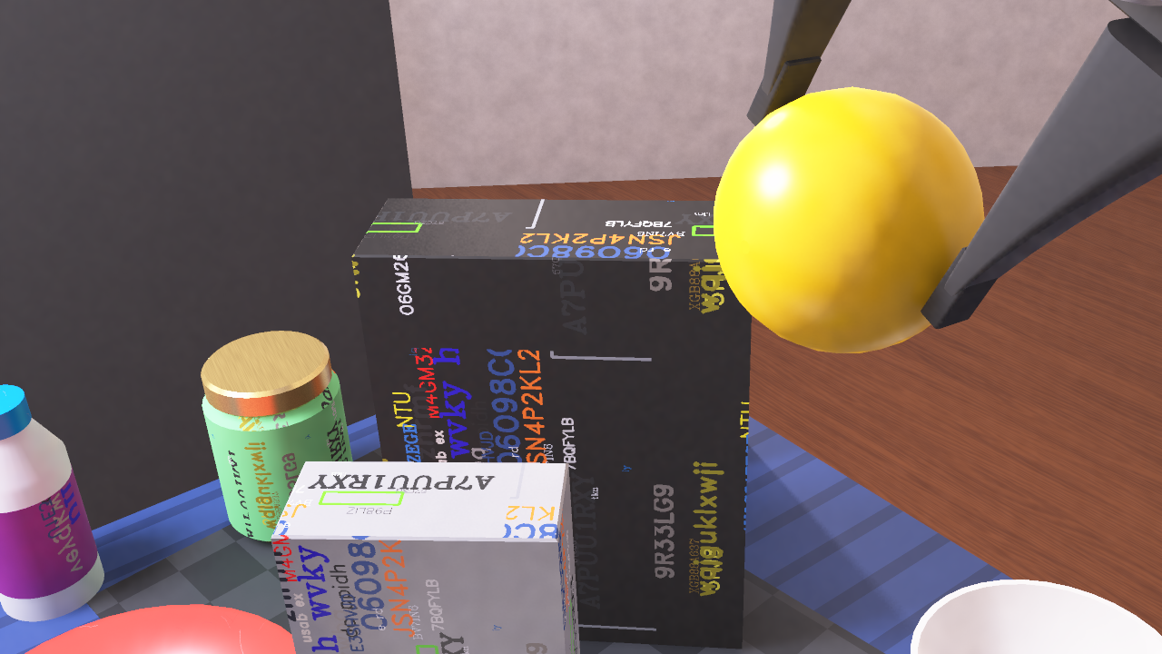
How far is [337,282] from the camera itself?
104.5 cm

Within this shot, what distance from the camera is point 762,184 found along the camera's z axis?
28.8cm

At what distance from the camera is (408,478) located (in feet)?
1.279

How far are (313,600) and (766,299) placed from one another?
179 mm

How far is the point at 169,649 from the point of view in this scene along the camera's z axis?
22.72 inches

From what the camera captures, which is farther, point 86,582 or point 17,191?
point 17,191

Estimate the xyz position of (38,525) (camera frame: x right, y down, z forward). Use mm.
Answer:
(-262, 96, 590)

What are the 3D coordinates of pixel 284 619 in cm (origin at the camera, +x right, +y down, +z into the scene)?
(-14.7, 14.5, 60.7)

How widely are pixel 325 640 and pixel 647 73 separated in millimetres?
3014

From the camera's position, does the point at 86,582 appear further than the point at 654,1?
No

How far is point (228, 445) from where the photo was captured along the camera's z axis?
625 millimetres

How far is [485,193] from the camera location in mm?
3403

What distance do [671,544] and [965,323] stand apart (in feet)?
7.442

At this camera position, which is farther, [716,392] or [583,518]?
[583,518]

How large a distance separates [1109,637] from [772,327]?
1.057 feet

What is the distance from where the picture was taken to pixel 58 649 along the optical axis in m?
0.573

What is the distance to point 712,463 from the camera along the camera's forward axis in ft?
1.717
